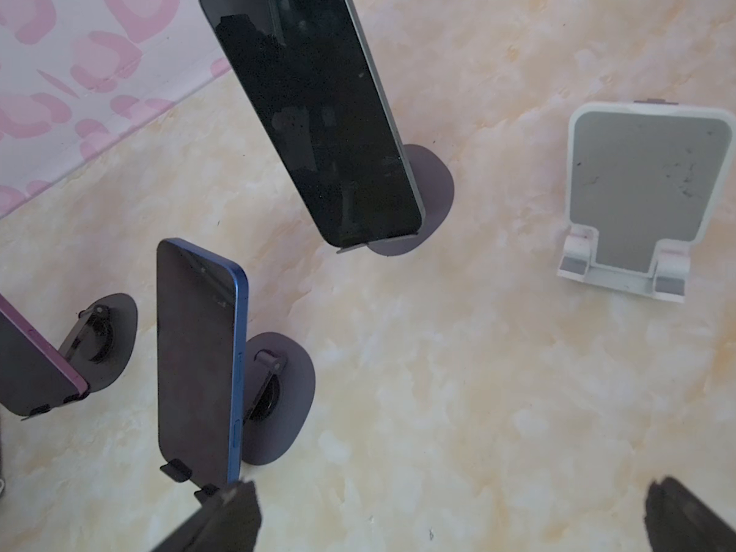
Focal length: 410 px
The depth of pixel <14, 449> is 43.3 cm.
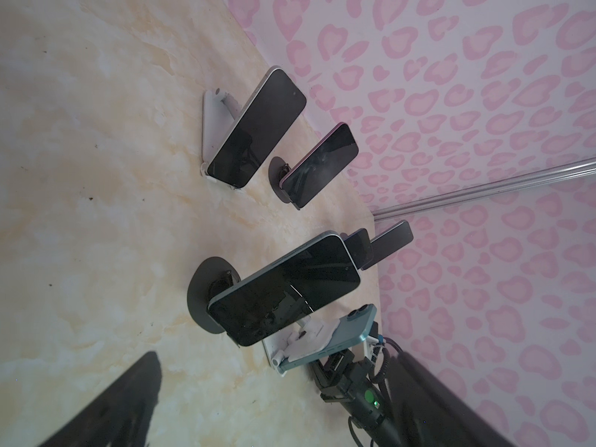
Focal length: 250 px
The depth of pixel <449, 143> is 74.1 cm.
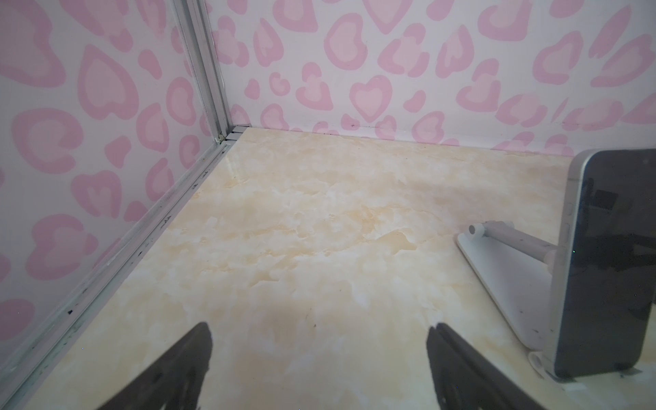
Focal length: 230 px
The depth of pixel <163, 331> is 18.9 cm.
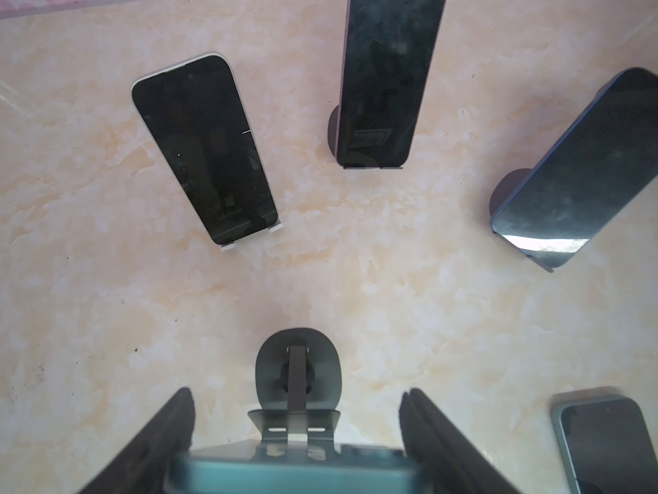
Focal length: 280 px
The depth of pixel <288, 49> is 33.8 cm.
